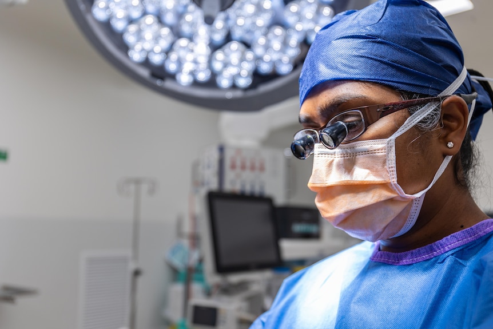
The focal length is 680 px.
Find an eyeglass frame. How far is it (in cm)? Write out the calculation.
Location: (388, 110)
Endpoints: (293, 136), (477, 93)
Size in the image = √((477 - 293)² + (136 - 93)²) = 189 px
Actual size ≈ 17.4 cm
Distance from the camera = focal length · actual size / size in the image = 680 · 17.4 / 189 = 62.6 cm
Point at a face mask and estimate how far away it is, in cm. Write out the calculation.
Location: (370, 183)
Endpoints: (330, 221), (466, 74)
Size in the image = √((466 - 330)² + (221 - 74)²) = 200 px
Actual size ≈ 18.8 cm
Distance from the camera = focal length · actual size / size in the image = 680 · 18.8 / 200 = 63.9 cm
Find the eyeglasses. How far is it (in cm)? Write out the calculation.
Location: (354, 123)
Endpoints: (291, 146), (474, 92)
Size in the image = √((474 - 291)² + (146 - 92)²) = 191 px
Actual size ≈ 17.8 cm
Distance from the camera = focal length · actual size / size in the image = 680 · 17.8 / 191 = 63.4 cm
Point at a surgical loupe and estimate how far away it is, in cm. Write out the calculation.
Location: (314, 138)
Endpoints: (291, 149), (347, 129)
Size in the image = √((347 - 291)² + (149 - 129)²) = 59 px
Actual size ≈ 5.7 cm
Distance from the camera = focal length · actual size / size in the image = 680 · 5.7 / 59 = 65.7 cm
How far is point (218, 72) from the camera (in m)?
0.84
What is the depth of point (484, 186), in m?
0.69
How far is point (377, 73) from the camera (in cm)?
62.2
